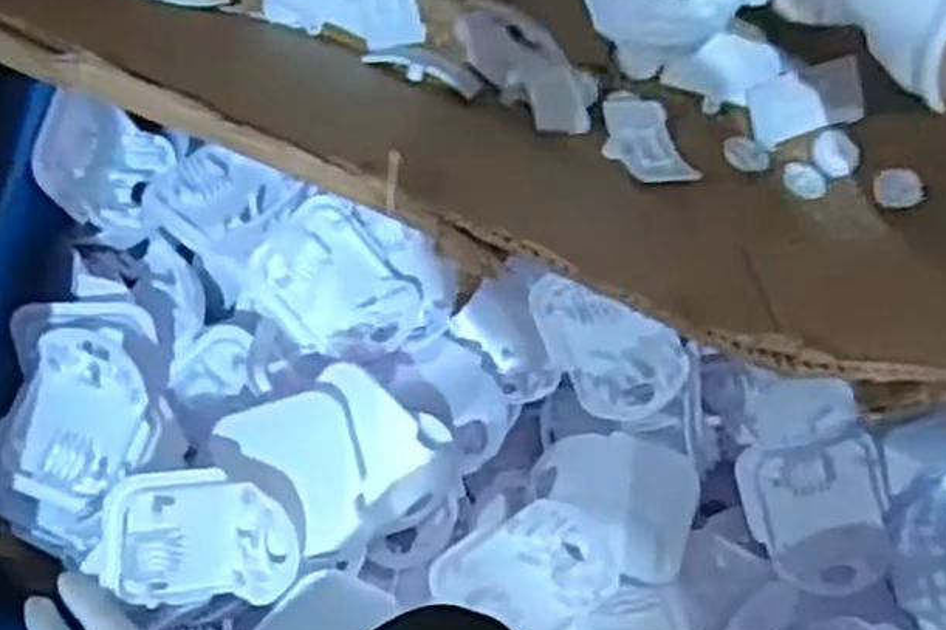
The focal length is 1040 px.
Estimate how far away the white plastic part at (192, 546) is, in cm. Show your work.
Edge pixels: (81, 564), (302, 558)
Real span ~ 12.6 cm
Span in the image = sqrt((302 - 81)**2 + (564 - 558)**2) = 221 px
Depth = focal length * real span / span in the image = 1040 * 12.6 / 221 = 59.3 cm
